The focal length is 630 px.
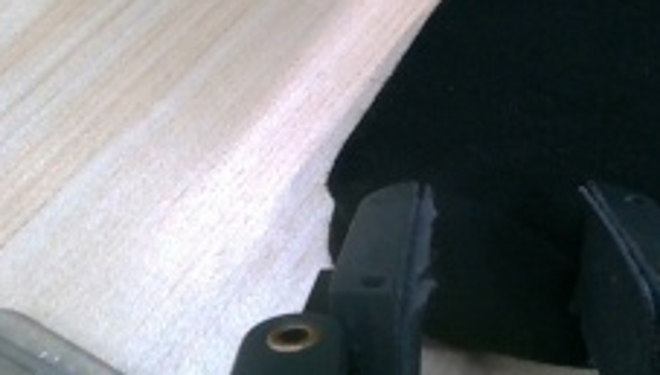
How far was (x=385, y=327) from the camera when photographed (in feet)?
0.231

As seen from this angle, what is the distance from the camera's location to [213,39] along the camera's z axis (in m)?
0.141

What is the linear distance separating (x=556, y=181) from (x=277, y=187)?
5.3cm

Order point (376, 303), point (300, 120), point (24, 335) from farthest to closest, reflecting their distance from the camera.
1. point (300, 120)
2. point (24, 335)
3. point (376, 303)

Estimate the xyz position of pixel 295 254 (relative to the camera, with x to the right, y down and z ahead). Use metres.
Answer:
(-0.006, 0.012, 0.119)

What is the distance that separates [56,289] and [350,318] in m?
0.063

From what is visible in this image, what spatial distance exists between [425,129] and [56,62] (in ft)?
0.249

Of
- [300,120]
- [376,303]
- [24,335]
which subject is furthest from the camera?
[300,120]

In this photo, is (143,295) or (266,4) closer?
(143,295)

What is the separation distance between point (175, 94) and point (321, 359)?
8.2 centimetres

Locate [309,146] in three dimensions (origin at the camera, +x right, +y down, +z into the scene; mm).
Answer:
(-4, -8, 130)

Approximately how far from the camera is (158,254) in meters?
0.117

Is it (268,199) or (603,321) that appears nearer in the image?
(603,321)

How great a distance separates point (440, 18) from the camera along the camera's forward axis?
0.133m

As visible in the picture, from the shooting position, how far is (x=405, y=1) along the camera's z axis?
15.1cm

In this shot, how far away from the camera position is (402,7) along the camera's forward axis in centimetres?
15.1

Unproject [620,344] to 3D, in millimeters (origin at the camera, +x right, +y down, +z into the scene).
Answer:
(36, 20, 74)

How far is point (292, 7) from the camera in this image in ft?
0.483

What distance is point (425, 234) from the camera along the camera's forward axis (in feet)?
0.284

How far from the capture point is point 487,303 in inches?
3.65

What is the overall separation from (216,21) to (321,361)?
0.097 m

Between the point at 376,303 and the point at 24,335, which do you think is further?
the point at 24,335

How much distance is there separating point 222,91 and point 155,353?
54 mm
